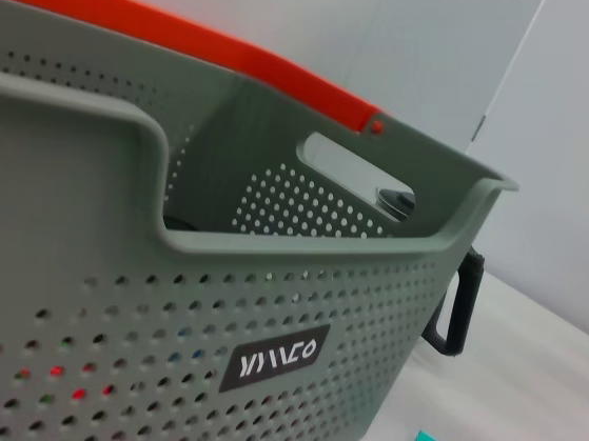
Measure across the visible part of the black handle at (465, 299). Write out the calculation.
Actual span ≈ 8.2 cm
Endpoints: (437, 350), (483, 268)
Span in the image = √((483 - 437)² + (350 - 268)²) = 94 px
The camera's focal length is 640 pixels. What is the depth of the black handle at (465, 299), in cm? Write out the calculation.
Distance from the camera = focal length · actual span / span in the image = 640 · 8.2 / 94 = 55.8 cm
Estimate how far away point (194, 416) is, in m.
0.24
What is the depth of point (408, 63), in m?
0.72
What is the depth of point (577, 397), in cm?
65.8
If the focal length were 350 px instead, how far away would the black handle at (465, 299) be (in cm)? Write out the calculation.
Distance from the camera = focal length · actual span / span in the image = 350 · 8.2 / 94 = 30.5 cm
